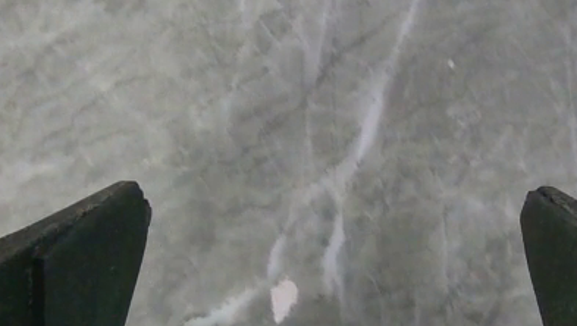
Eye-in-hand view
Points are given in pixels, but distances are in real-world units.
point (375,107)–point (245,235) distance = 5 centimeters
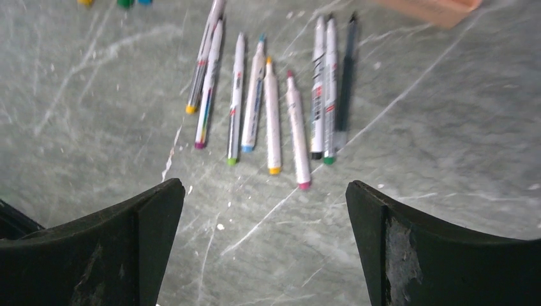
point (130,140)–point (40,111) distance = 14 centimeters
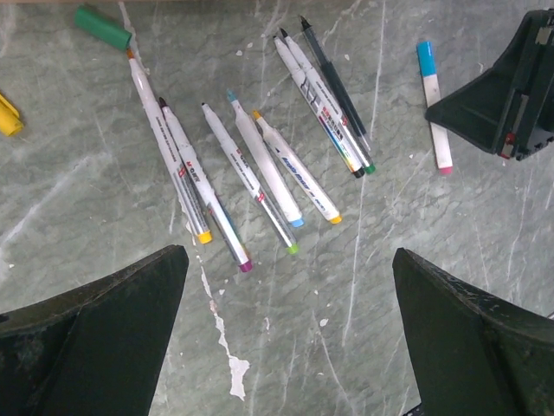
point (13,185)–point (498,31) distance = 45 centimeters
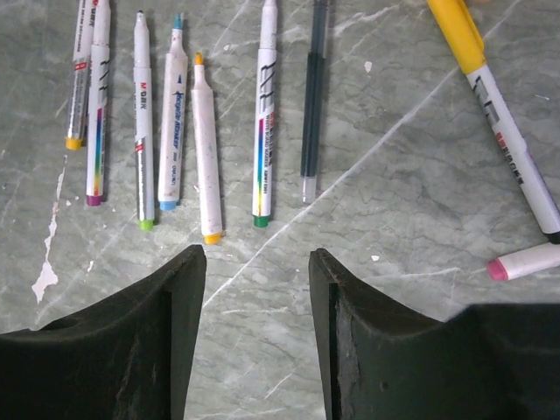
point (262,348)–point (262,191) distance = 11 centimeters
